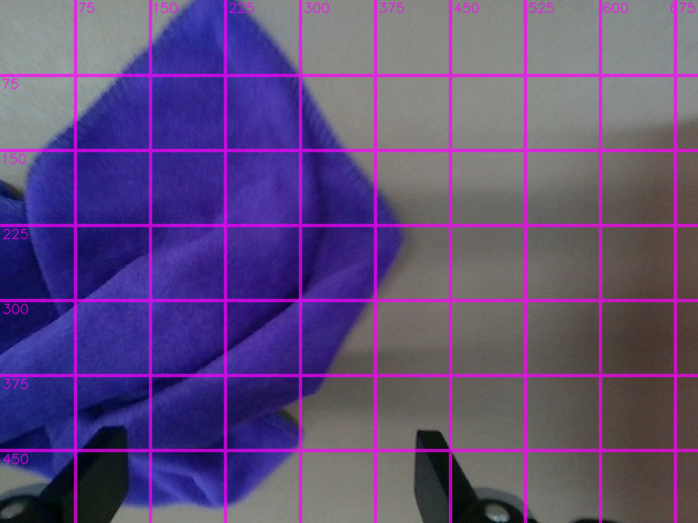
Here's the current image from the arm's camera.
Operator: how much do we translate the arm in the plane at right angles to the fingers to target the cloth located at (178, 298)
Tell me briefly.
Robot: About 42 millimeters left and 41 millimeters up.
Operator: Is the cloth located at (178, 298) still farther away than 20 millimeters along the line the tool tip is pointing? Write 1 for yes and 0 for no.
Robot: 1
